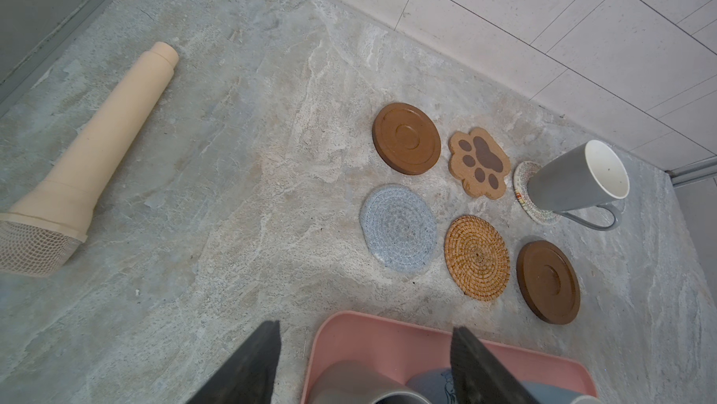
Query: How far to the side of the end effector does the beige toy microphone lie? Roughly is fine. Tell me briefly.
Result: Something like 9 in left.
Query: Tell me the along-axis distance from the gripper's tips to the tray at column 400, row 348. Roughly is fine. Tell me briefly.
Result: 5 in in the pointing direction.
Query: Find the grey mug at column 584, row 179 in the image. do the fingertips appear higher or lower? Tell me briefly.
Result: The fingertips are lower in the image.
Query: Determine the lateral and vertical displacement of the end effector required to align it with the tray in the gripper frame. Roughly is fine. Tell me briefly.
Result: Just 2 in right and 8 in down.
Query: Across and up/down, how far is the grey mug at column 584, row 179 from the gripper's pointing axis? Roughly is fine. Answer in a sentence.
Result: Move the gripper 12 in right and 3 in down.
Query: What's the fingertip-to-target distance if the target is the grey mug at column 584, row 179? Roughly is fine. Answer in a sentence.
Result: Distance is 16 in.
